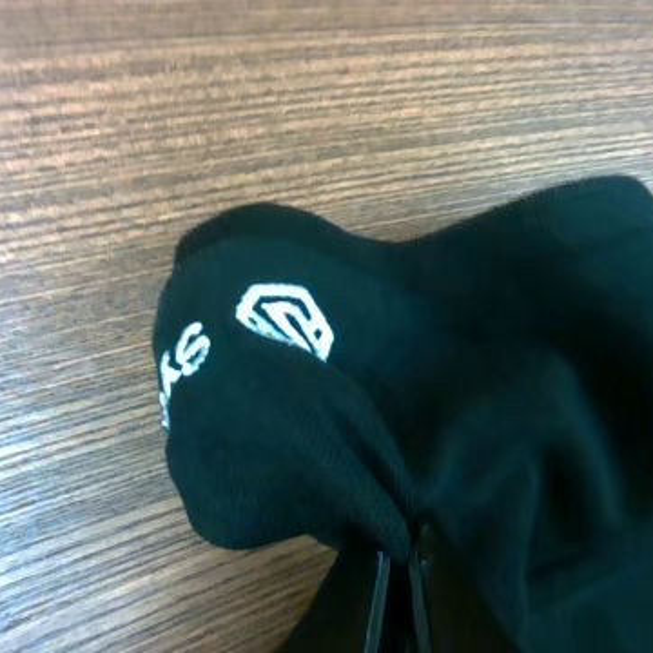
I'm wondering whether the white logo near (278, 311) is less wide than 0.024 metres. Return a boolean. true
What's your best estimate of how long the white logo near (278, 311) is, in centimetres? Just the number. 2.1
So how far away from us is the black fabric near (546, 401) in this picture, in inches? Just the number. 5.7
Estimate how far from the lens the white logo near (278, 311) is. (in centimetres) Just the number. 12.6
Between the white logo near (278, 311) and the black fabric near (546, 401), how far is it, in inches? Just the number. 2.7
